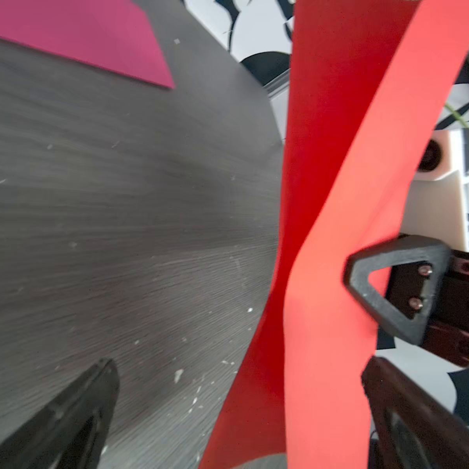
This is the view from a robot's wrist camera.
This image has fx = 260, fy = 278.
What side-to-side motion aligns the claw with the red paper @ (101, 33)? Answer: 13.7 cm to the left
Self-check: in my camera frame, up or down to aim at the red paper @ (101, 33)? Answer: up
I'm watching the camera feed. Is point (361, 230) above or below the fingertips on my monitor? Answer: above
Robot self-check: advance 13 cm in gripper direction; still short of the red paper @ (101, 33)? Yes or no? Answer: yes
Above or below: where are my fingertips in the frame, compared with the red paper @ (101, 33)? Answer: below
